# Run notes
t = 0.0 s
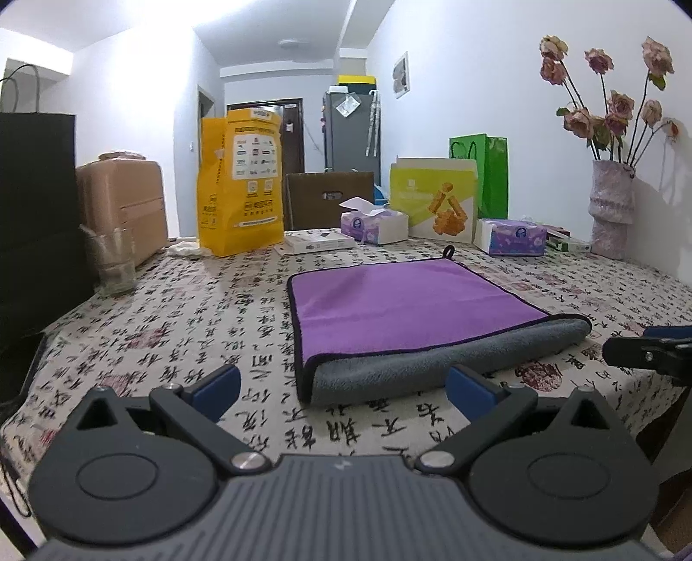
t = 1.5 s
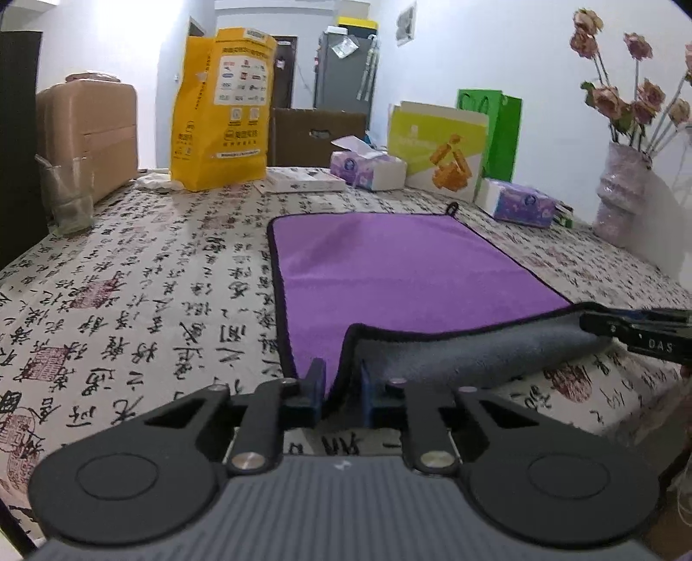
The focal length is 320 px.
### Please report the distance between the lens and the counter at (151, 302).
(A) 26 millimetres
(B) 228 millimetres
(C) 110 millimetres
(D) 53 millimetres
(B)

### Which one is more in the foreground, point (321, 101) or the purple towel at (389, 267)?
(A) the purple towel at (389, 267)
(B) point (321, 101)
(A)

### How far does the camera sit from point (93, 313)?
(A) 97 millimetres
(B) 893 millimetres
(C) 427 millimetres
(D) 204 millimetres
(D)

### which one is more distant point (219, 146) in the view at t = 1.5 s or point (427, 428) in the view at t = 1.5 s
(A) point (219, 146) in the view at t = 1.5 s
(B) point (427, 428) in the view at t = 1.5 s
(A)

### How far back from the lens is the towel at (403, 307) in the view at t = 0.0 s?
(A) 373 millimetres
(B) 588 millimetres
(A)

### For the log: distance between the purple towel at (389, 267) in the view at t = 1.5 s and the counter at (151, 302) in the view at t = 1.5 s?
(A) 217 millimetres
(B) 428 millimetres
(A)

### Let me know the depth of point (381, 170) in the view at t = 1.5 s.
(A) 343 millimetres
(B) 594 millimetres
(B)

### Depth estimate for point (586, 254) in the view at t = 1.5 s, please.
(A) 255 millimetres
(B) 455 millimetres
(B)

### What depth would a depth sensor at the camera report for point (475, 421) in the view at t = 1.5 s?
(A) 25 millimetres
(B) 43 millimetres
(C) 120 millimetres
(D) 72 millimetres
(D)

